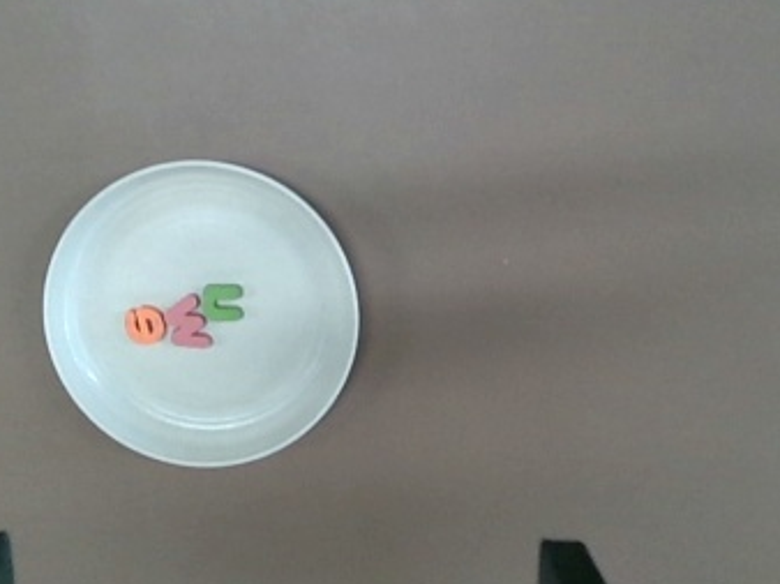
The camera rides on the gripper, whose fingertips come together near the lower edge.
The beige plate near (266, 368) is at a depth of 58 centimetres.
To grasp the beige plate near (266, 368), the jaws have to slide left.
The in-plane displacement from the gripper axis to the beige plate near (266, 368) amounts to 4 centimetres to the left and 8 centimetres down.
